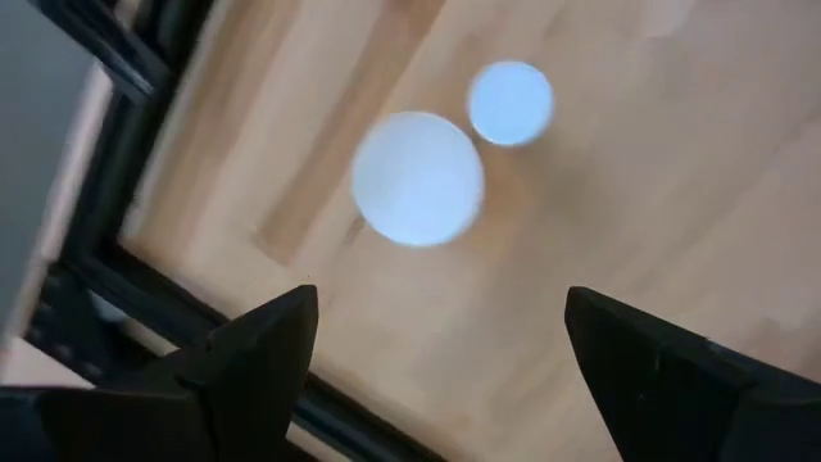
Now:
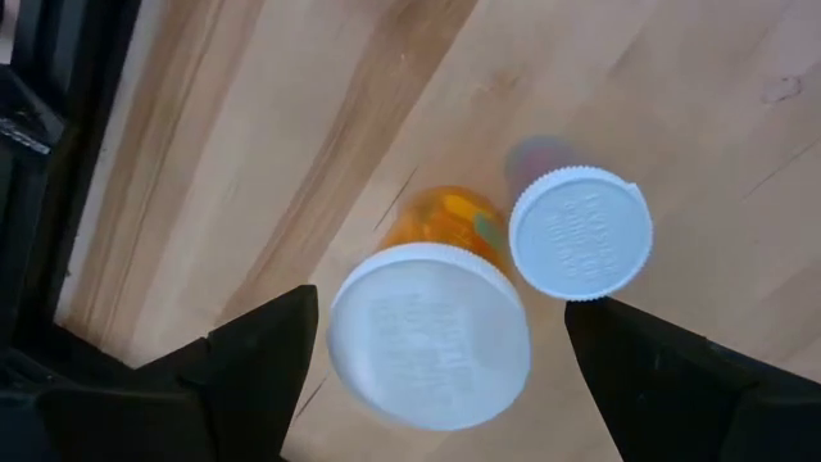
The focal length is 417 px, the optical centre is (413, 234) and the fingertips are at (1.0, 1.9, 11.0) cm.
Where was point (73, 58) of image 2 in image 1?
[172, 31]
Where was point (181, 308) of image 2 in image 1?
[225, 231]
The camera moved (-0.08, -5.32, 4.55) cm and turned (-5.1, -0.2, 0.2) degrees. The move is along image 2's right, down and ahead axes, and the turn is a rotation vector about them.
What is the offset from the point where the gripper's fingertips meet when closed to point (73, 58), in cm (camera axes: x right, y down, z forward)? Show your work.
Match in image 1: (172, 31)
Lens distortion: small
Corrected for the turn = (172, 31) rotated by (5.1, 0.2, -0.2) degrees = (161, -16)
Parallax in x = 161 - 73 = 88 px
Pixels from centre = 161 - 413 = -252 px
Depth = (focal length × move right - pixels from centre × move ahead) / parallax = (417 × (-0.08) - (-252) × 4.55) / 88 = (-33.36 - (-1146.6)) / 88 = 1113.24 / 88 = 12.7 cm
Right of the camera ≈ -10.5 cm
Down from the camera ≈ -5.4 cm
Offset = (right, down, depth) - fingertips = (-10.5, -5.4, 12.7) - (1.0, 1.9, 11.0) = (-11.5, -7.3, 1.7) cm
If I closed now, would that point be between the fingertips? no
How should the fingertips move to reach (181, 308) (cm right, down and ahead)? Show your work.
Match in image 1: (225, 231)
Lens distortion: small
Corrected for the turn = (225, 231) rotated by (5.1, 0.2, -0.2) degrees = (226, 194)
Parallax in y = 194 - 308 = -114 px
Pixels from centre = 194 - 234 = -40 px
Depth = (focal length × move down - pixels from centre × move ahead) / parallax = (417 × (-5.32) - (-40) × 4.55) / (-114) = (-2218.44 - (-182)) / (-114) = -2036.44 / (-114) = 17.9 cm
Right of the camera = (x - centre x) × depth / focal length = (181 - 413) × 17.9 / 417 = -10.0 cm
Down from the camera = (y - centre y) × depth / focal length = (308 - 234) × 17.9 / 417 = 3.2 cm
Offset = (right, down, depth) - fingertips = (-10.0, 3.2, 17.9) - (1.0, 1.9, 11.0) = (-11.0, 1.3, 6.9) cm
If I closed now, would that point be between the fingertips? no
